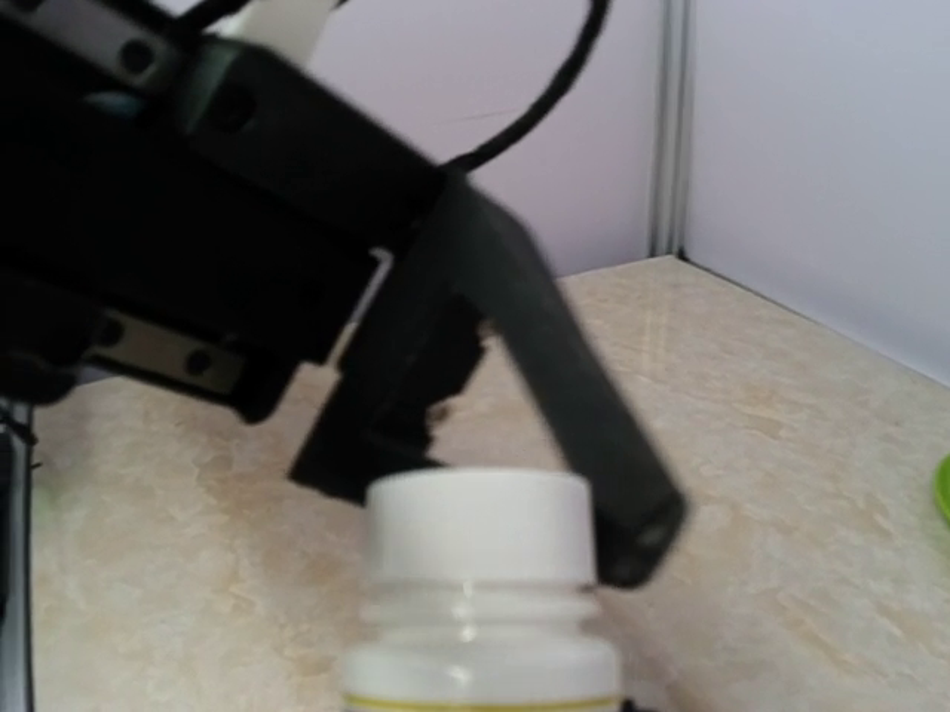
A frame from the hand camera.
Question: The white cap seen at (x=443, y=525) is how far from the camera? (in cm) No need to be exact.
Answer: That's 8 cm.

